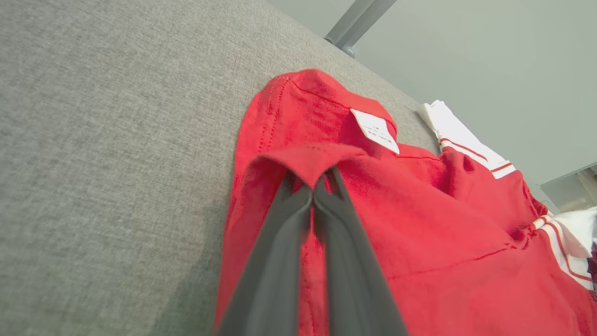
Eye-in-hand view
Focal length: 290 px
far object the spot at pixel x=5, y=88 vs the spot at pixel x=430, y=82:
The spot at pixel x=430, y=82.
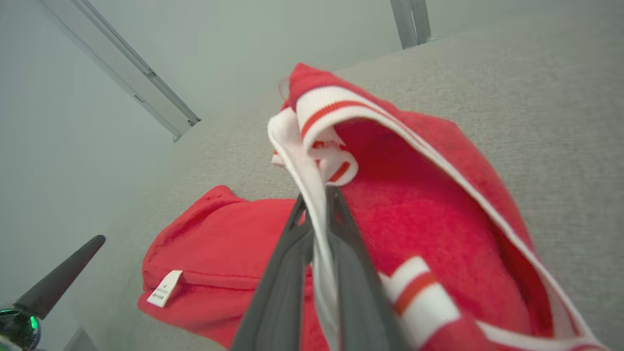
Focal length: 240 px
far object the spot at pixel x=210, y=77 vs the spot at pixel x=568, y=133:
The spot at pixel x=210, y=77.
